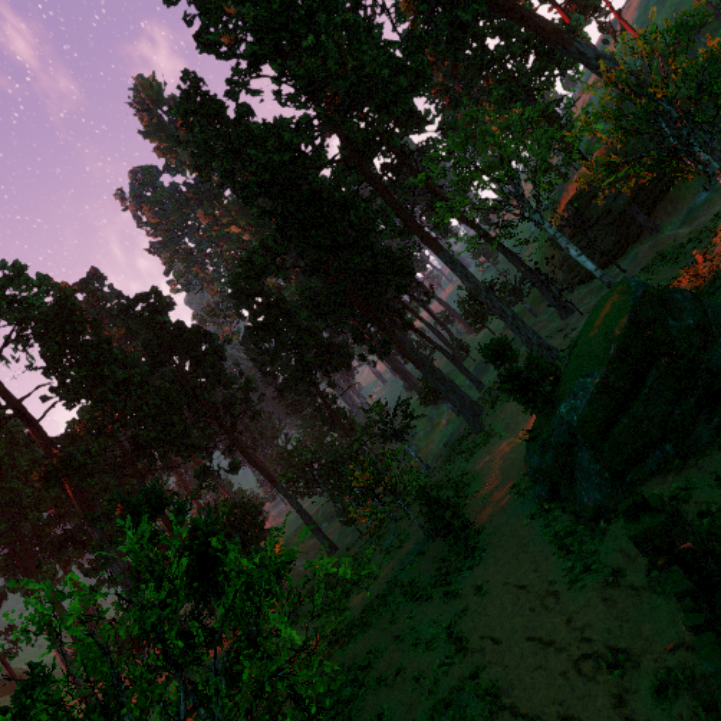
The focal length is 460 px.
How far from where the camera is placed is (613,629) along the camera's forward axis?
12.9m

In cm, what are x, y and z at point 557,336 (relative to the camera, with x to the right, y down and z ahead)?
(1502, -193, 3551)

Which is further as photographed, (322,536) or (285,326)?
(285,326)

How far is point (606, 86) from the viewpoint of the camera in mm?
20718

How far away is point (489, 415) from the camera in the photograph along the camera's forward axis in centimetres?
3367

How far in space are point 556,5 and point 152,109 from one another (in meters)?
60.3

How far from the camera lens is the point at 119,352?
36470mm

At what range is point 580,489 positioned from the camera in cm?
1732

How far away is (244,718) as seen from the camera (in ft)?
25.2

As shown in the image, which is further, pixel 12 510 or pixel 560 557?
pixel 12 510

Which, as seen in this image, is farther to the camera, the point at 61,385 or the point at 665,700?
the point at 61,385

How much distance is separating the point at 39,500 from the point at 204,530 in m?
38.0

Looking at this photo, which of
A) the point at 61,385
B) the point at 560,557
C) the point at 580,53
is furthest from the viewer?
the point at 61,385

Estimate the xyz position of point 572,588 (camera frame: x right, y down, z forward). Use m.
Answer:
(6.61, 7.07, 15.11)

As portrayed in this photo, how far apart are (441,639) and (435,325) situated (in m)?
61.2

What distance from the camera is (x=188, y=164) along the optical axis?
220ft

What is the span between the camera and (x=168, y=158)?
6867cm

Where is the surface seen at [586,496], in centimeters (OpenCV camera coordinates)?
(811, 482, 1715)

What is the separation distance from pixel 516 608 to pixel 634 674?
4.96 m

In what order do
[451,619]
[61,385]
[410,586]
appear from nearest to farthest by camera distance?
[451,619]
[410,586]
[61,385]

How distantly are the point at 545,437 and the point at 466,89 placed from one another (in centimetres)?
3542

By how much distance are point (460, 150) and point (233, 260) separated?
166ft

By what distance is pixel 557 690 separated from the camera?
12446 millimetres
